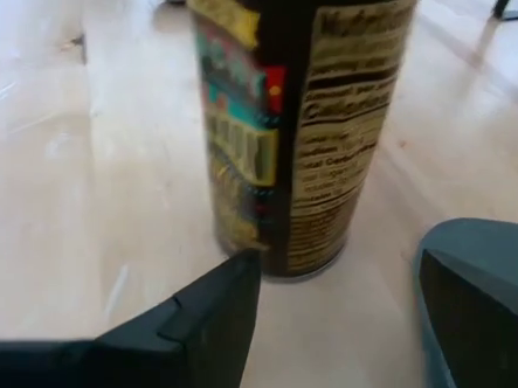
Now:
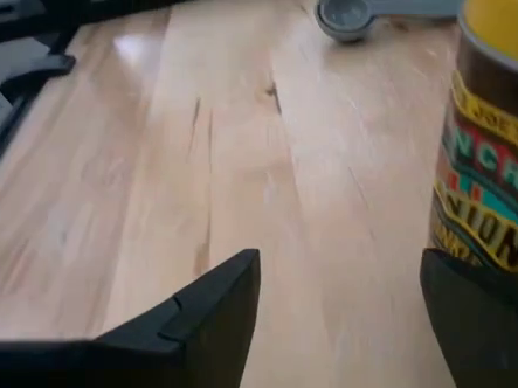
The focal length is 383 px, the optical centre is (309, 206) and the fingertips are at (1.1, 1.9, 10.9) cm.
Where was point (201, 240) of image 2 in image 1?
out of view
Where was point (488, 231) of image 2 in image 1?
[237, 146]
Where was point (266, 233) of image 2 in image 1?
[43, 187]
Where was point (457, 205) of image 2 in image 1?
[213, 122]
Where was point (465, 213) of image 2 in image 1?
[220, 129]
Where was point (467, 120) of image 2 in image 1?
[200, 17]
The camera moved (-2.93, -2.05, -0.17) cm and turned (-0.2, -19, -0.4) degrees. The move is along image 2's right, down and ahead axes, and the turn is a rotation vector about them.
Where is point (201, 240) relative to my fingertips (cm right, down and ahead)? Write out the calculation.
Same point in image 1: out of view, so can't triangulate
Estimated depth ≈ 17.3 cm
Right of the camera = (x - centre x) × depth / focal length = (201 - 309) × 17.3 / 383 = -4.9 cm
Down from the camera = (y - centre y) × depth / focal length = (240 - 206) × 17.3 / 383 = 1.5 cm
Offset = (right, down, depth) - fingertips = (-4.9, 1.5, 17.3) - (1.1, 1.9, 10.9) = (-6.0, -0.4, 6.4) cm
Between the fingers? no
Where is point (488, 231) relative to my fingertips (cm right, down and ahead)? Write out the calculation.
Same point in image 1: (237, 146)
Lens distortion: small
Without the rotation = (237, 146) rotated by (0.2, 19, 0.4) degrees = (366, 145)
Disparity in x = 366 - 488 = -122 px
Pixels from centre = 366 - 309 = 57 px
Depth = (focal length × move right - pixels from centre × move ahead) / disparity = (383 × (-2.93) - 57 × (-0.17)) / (-122) = (-1122.19 - (-9.69)) / (-122) = -1112.5 / (-122) = 9.1 cm
Right of the camera = (x - centre x) × depth / focal length = (488 - 309) × 9.1 / 383 = 4.3 cm
Down from the camera = (y - centre y) × depth / focal length = (231 - 206) × 9.1 / 383 = 0.6 cm
Offset = (right, down, depth) - fingertips = (4.3, 0.6, 9.1) - (1.1, 1.9, 10.9) = (3.2, -1.3, -1.8) cm
Between the fingers? maybe
